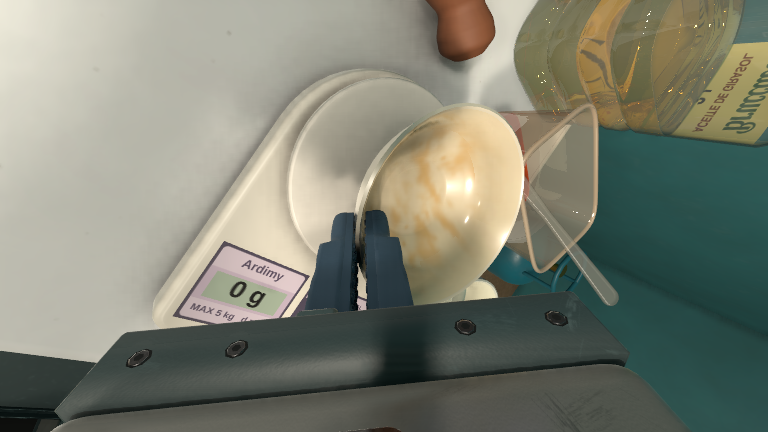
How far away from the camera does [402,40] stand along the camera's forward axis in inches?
9.06

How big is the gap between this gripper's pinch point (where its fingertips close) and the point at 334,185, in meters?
0.050

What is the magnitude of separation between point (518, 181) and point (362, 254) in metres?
0.109

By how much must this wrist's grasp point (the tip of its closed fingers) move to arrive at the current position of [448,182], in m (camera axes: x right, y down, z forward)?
(0.054, -0.028, 0.041)

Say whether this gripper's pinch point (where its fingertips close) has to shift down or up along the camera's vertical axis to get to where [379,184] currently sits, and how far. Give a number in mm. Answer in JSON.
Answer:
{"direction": "up", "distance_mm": 24}

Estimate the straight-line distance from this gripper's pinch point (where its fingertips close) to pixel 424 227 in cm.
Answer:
6.0

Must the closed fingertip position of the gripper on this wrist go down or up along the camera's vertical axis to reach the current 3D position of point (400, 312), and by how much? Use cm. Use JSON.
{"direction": "down", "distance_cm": 1.7}

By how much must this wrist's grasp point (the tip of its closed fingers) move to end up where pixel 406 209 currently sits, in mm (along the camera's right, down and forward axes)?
(26, -10, 32)

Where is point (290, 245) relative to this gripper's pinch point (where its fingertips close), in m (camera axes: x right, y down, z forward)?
(-0.053, 0.014, 0.050)

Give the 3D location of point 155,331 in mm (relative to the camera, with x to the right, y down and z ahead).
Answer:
(-54, 27, 74)

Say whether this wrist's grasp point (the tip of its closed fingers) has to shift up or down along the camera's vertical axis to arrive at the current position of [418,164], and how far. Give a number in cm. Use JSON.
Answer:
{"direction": "up", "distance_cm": 3.8}

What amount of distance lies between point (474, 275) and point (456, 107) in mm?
109

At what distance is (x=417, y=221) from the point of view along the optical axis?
204 millimetres

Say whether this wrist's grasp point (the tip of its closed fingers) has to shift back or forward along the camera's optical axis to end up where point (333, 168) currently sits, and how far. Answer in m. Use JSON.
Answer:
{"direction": "forward", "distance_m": 0.034}

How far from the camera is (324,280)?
107 millimetres

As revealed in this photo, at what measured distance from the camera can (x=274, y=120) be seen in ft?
0.671

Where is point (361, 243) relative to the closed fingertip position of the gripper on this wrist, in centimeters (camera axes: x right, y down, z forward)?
(0.1, 0.7, -1.2)

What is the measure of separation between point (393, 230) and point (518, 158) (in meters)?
0.085

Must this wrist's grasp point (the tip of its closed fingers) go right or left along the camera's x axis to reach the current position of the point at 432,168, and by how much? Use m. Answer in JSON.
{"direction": "right", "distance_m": 0.042}

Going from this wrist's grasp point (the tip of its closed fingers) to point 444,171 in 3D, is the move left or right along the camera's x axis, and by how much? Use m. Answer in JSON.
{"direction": "right", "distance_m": 0.051}
